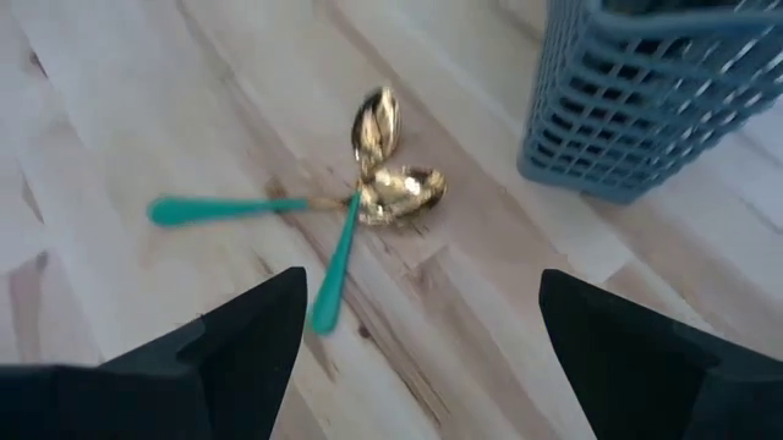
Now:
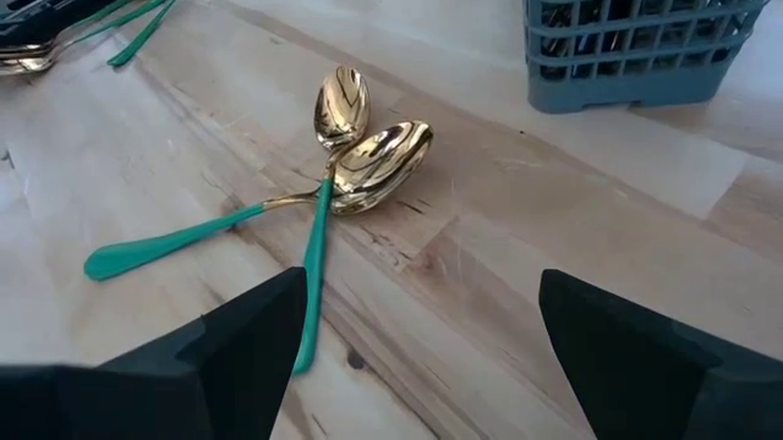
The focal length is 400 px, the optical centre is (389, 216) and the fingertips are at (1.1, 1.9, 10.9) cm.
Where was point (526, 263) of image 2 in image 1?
[485, 293]
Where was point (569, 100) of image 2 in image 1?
[542, 177]
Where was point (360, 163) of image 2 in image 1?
[387, 191]
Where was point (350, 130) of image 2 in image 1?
[380, 152]
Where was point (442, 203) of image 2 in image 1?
[437, 232]
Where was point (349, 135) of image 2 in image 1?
[378, 154]
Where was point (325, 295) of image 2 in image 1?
[347, 283]
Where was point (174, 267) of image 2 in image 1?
[228, 231]
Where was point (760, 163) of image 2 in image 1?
[636, 262]
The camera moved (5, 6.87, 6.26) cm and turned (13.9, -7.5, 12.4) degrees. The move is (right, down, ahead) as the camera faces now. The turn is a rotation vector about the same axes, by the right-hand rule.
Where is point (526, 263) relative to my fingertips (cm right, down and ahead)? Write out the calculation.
Match in image 1: (485, 293)
Lens distortion: small
Corrected for the turn = (485, 293) rotated by (-13.9, 7.5, -12.4) degrees = (580, 374)
Shift in y = 374 - 263 = 111 px
Pixels from centre = 374 - 216 = 158 px
Depth = (focal length * move down - pixels from centre * move ahead) / shift = (400 * 6.87 - 158 * 6.26) / 111 = (2748 - 989.08) / 111 = 1758.92 / 111 = 15.8 cm
Right of the camera = (x - centre x) * depth / focal length = (526 - 389) * 15.8 / 400 = 5.4 cm
Down from the camera = (y - centre y) * depth / focal length = (263 - 216) * 15.8 / 400 = 1.9 cm
From the fingertips = (right, down, depth) - fingertips = (5.4, 1.9, 15.8) - (1.1, 1.9, 10.9) = (4.3, 0.0, 4.9) cm
Between the fingers? no
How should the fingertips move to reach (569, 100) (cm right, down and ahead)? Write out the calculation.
Match in image 1: (542, 177)
Lens distortion: small
Corrected for the turn = (542, 177) rotated by (-13.9, 7.5, -12.4) degrees = (602, 235)
Shift in y = 235 - 100 = 135 px
Pixels from centre = 235 - 216 = 19 px
Depth = (focal length * move down - pixels from centre * move ahead) / shift = (400 * 6.87 - 19 * 6.26) / 135 = (2748 - 118.94) / 135 = 2629.06 / 135 = 19.5 cm
Right of the camera = (x - centre x) * depth / focal length = (569 - 389) * 19.5 / 400 = 8.8 cm
Down from the camera = (y - centre y) * depth / focal length = (100 - 216) * 19.5 / 400 = -5.7 cm
From the fingertips = (right, down, depth) - fingertips = (8.8, -5.7, 19.5) - (1.1, 1.9, 10.9) = (7.7, -7.6, 8.6) cm
Between the fingers? no
